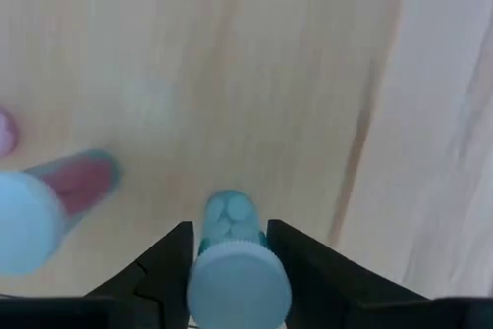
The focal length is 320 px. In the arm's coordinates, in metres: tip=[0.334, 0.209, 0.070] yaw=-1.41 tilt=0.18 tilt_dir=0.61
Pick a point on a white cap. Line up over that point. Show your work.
White cap: pixel (238, 288)
Going straight down, the gripper lands at: (229, 235)
Offset right in the picture ≈ 0.001 m
Offset up in the picture ≈ 0.000 m
Picture right, in the arm's axes = (cos(yaw), sin(yaw)) = (cos(-1.41), sin(-1.41)) = (0.160, -0.987)
Picture up, in the arm's axes = (-sin(yaw), cos(yaw)) = (0.987, 0.160)
Move = offset right * picture right + offset up * picture up = 0.001 * (0.160, -0.987) + 0.000 * (0.987, 0.160) = (0.000, -0.001) m
Target = tip + move = (0.334, 0.209) + (0.000, -0.001) = (0.334, 0.208) m
Length of the move = sqrt(0.000^2 + (-0.001)^2) = 0.001 m
Lined up before moving (within 0.02 m)? 0.001 < 0.02, so yes
